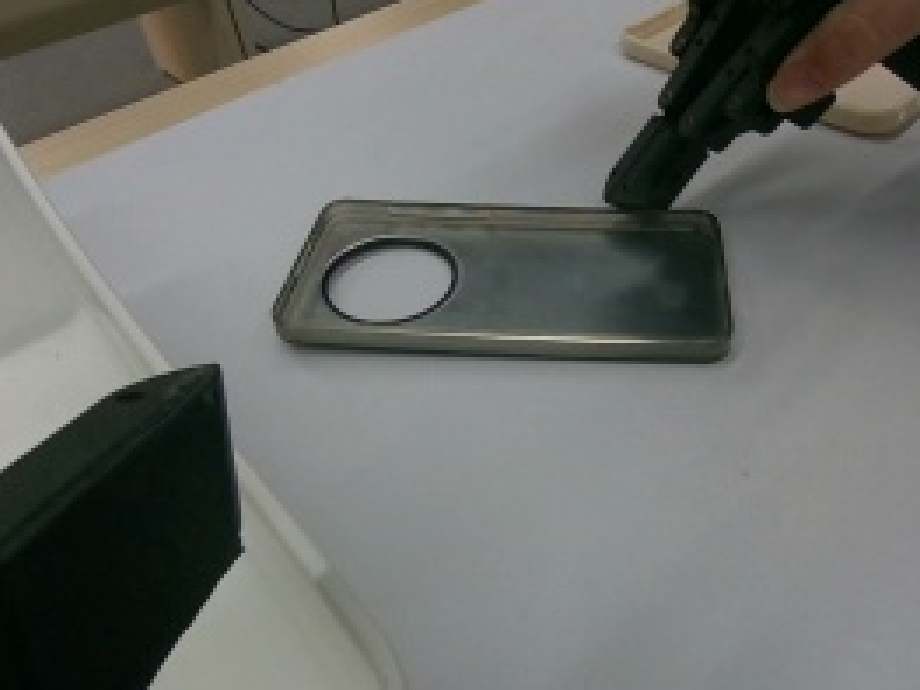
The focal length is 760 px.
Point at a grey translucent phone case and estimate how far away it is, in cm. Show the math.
Pixel: (582, 285)
Edge pixels: (293, 273), (726, 287)
Apparent span = √((726 - 293)² + (287 - 273)²) = 433 px
Actual span ≈ 17.2 cm
Depth = focal length × actual span / apparent span = 760 × 17.2 / 433 = 30.2 cm
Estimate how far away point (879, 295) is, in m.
0.28
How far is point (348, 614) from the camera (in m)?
0.10
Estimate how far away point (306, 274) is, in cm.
30.9
